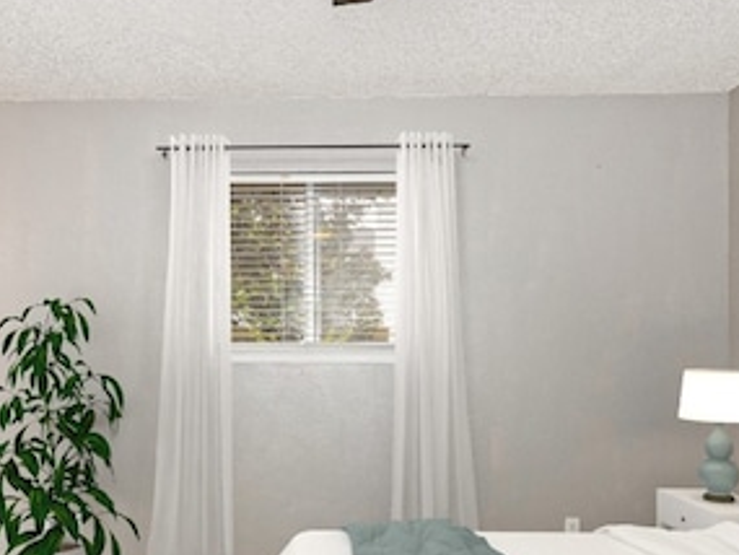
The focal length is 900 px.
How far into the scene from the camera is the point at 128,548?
4.56 m

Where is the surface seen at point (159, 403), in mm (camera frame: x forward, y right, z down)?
(4570, -1100, 658)

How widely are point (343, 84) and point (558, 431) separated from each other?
2093mm

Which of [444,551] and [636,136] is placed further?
[636,136]

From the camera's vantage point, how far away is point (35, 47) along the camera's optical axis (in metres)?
3.86

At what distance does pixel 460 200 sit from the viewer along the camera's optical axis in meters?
4.81

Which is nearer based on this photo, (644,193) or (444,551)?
(444,551)

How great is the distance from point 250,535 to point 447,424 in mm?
1191

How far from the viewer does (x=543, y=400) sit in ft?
15.6

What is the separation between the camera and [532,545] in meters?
3.01

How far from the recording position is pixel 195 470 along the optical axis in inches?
177

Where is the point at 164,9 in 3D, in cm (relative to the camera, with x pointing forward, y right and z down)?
(349, -80, -103)

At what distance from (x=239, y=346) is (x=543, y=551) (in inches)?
88.1

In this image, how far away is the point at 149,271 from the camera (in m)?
4.69

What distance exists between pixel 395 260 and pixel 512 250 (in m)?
0.61

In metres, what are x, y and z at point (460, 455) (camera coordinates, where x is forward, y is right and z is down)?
(4.59, 0.45, 0.91)

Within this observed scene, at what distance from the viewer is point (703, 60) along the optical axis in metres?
4.35

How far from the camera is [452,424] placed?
4625 mm

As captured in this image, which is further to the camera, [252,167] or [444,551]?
[252,167]

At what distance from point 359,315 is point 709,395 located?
1.74 m

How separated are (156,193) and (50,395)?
1.20 m
